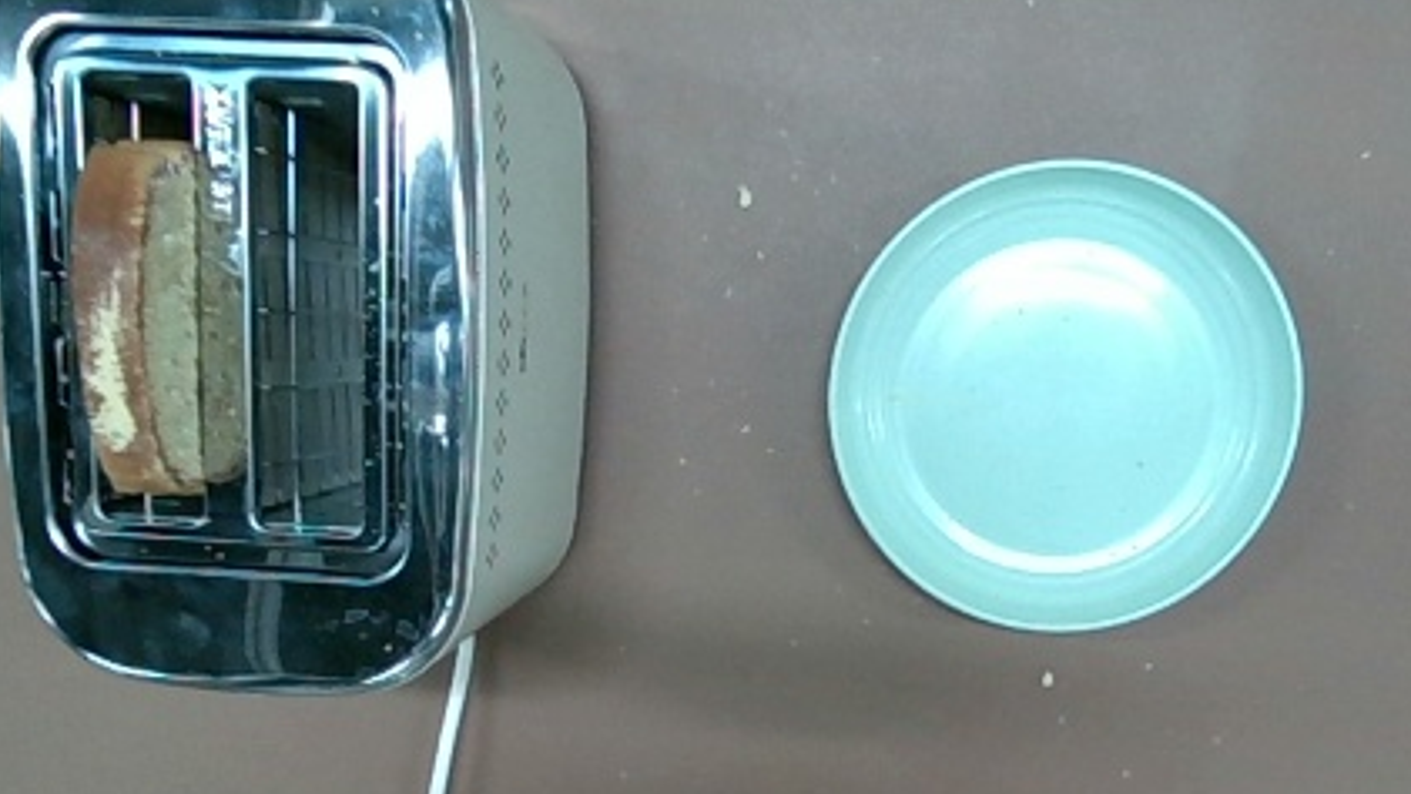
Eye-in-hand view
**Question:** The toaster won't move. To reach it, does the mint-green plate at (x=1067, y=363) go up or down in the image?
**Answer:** up

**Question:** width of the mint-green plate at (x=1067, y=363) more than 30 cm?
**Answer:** no

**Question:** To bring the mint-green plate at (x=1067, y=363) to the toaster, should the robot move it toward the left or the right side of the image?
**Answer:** left

